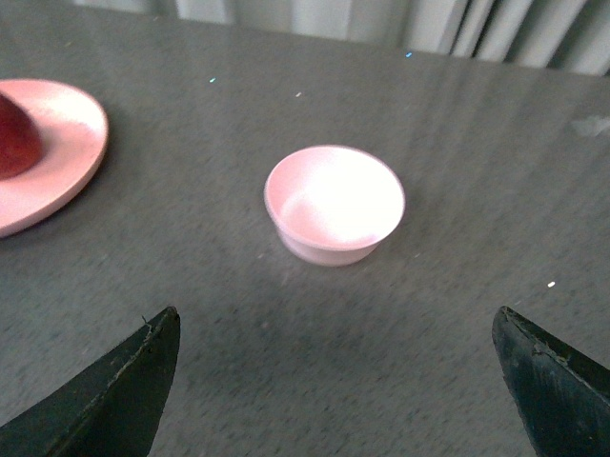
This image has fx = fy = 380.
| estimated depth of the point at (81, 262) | 0.320 meters |
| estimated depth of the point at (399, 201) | 0.330 meters |
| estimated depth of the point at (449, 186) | 0.411 meters |
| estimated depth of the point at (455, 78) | 0.549 meters |
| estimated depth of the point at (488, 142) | 0.464 meters |
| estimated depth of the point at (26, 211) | 0.342 meters |
